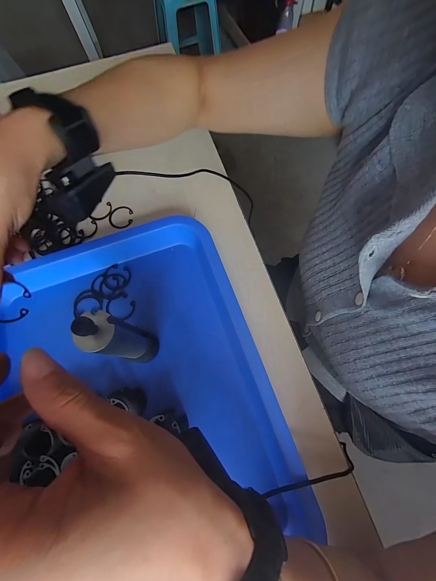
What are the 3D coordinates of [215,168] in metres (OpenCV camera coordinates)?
(-0.004, -0.196, 0.387)

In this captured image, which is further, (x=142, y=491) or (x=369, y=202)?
(x=369, y=202)

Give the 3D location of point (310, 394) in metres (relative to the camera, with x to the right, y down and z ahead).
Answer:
(0.105, 0.118, 0.274)

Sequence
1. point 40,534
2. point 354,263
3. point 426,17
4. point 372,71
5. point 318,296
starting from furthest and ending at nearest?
point 318,296 > point 354,263 > point 372,71 > point 426,17 > point 40,534

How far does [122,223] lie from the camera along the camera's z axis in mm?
349

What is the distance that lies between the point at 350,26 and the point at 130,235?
272 mm

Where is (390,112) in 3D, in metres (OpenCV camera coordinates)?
(0.124, -0.128, 0.173)

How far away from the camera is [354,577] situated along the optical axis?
17.6 centimetres

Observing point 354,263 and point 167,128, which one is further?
point 167,128

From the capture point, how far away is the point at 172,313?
0.315 m

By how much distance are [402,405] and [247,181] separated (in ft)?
4.147

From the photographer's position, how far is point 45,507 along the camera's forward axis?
79 millimetres

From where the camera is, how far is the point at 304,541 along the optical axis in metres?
0.178

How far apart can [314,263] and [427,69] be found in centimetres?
16.1

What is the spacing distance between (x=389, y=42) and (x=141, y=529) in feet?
0.963

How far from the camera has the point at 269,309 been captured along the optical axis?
0.308m

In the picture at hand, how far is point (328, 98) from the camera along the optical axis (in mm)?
209

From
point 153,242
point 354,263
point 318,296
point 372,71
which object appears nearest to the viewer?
point 372,71

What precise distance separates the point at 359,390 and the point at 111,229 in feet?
1.182

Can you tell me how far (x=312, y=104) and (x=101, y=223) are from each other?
0.294 metres

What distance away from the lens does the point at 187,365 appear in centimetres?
29.6

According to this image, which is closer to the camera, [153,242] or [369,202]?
[369,202]

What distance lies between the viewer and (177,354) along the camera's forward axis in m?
0.301
